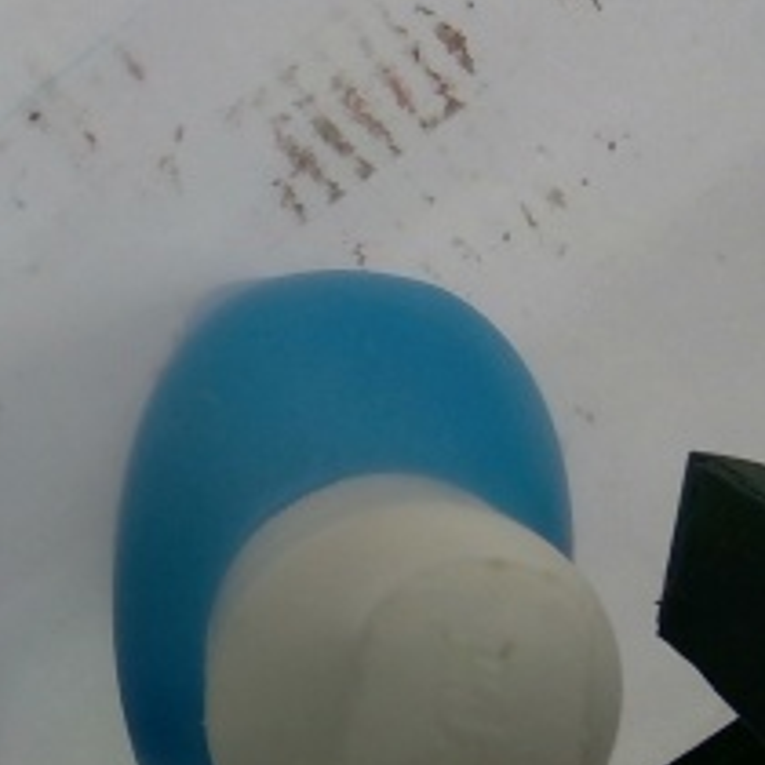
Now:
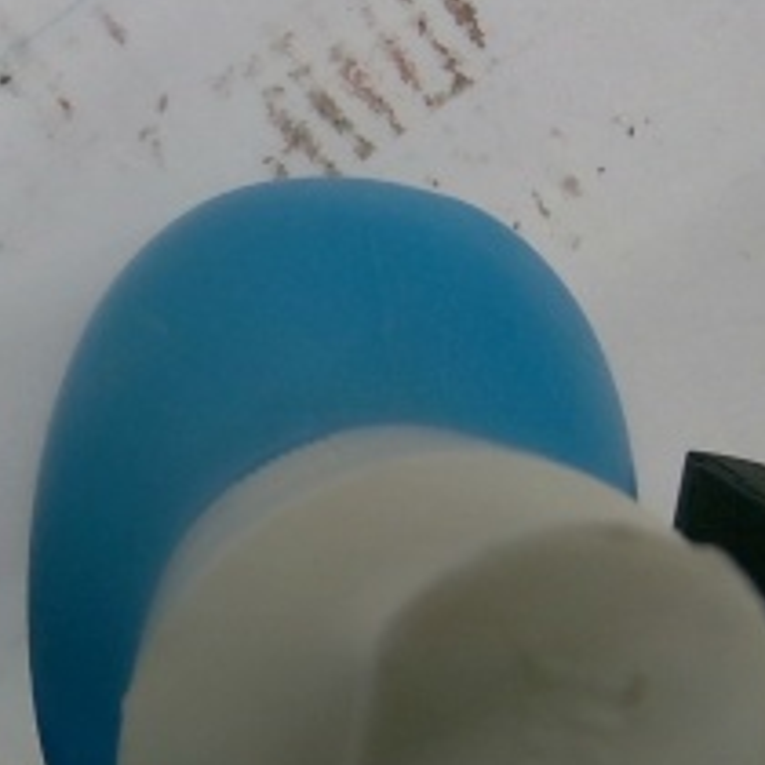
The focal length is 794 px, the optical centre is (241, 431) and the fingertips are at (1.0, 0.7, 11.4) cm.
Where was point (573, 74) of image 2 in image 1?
[557, 95]
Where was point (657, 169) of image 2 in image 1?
[636, 180]
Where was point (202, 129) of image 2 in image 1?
[215, 156]
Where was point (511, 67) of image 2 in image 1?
[499, 90]
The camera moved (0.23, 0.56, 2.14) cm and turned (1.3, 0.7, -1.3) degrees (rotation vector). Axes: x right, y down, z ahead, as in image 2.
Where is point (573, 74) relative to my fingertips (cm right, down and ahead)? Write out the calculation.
Same point in image 1: (557, 95)
Lens distortion: small
With the camera's turn undone = (557, 95) rotated by (-1.3, -0.7, 1.3) degrees = (550, 125)
Shift in y = 125 - 74 = 51 px
Pixels from centre = 125 - 431 = -306 px
Depth = (focal length * move down - pixels from centre * move ahead) / shift = (794 * 0.56 - (-306) * 2.14) / 51 = (444.64 - (-654.84)) / 51 = 1099.48 / 51 = 21.6 cm
Right of the camera = (x - centre x) * depth / focal length = (573 - 241) * 21.6 / 794 = 9.0 cm
Down from the camera = (y - centre y) * depth / focal length = (74 - 431) * 21.6 / 794 = -9.7 cm
Offset = (right, down, depth) - fingertips = (9.0, -9.7, 21.6) - (1.0, 0.7, 11.4) = (8.0, -10.4, 10.2) cm
Would the fingertips close on that exact spot? no
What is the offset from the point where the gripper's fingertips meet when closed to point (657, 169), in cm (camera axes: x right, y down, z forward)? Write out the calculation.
Same point in image 1: (636, 180)
Lens distortion: small
With the camera's turn undone = (636, 180) rotated by (-1.3, -0.7, 1.3) degrees = (627, 210)
Shift in y = 210 - 169 = 41 px
Pixels from centre = 210 - 431 = -221 px
Depth = (focal length * move down - pixels from centre * move ahead) / shift = (794 * 0.56 - (-221) * 2.14) / 41 = (444.64 - (-472.94)) / 41 = 917.58 / 41 = 22.4 cm
Right of the camera ~ 11.9 cm
Down from the camera ~ -7.5 cm
Offset = (right, down, depth) - fingertips = (11.9, -7.5, 22.4) - (1.0, 0.7, 11.4) = (10.9, -8.2, 11.0) cm
Would the fingertips close on that exact spot? no
